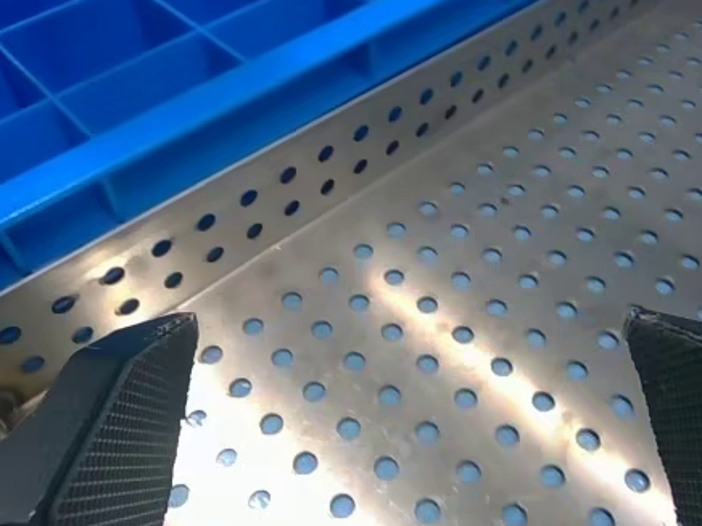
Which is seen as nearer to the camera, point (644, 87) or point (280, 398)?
point (280, 398)

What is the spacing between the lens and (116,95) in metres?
0.229

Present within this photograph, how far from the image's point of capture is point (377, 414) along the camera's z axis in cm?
19.4

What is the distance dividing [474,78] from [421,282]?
9.2 cm

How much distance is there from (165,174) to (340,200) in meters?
0.075

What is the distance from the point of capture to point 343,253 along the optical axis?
233 mm

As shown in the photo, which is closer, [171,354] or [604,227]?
[171,354]

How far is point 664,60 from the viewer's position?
304 millimetres

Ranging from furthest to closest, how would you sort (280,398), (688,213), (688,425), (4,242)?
(688,213), (280,398), (4,242), (688,425)

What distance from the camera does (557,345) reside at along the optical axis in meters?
0.209

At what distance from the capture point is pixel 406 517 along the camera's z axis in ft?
0.575

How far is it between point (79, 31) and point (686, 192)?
25.2 cm

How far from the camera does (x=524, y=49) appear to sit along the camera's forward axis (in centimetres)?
27.1

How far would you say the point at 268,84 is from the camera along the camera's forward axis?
0.630 ft

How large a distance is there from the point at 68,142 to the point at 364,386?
0.134 metres

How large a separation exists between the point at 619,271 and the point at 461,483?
3.89 inches

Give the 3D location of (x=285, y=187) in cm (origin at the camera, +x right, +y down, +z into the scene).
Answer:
(-2.3, -2.6, 21.9)

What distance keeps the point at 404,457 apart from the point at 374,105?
0.120m

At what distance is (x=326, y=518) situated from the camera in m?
0.175

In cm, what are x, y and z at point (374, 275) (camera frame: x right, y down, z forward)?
(0.8, 0.5, 22.7)

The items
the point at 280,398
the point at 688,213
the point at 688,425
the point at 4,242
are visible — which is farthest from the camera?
the point at 688,213

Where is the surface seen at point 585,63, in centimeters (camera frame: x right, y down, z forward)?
(11.1, -9.4, 30.1)

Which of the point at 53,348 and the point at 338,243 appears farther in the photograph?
the point at 338,243
